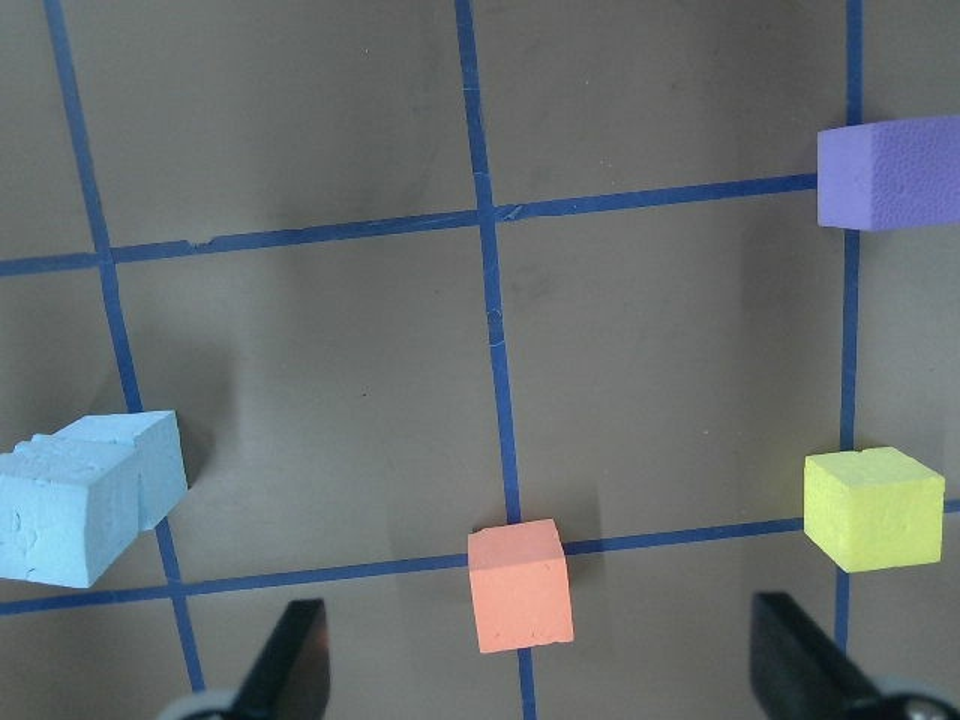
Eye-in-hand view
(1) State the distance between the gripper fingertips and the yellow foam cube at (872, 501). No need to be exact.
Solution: roughly 36 centimetres
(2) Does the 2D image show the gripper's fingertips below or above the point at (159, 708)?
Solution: above
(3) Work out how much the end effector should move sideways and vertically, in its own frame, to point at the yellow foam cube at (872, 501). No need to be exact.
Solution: right 23 centimetres, down 6 centimetres
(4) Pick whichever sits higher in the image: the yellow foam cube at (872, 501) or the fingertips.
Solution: the yellow foam cube at (872, 501)
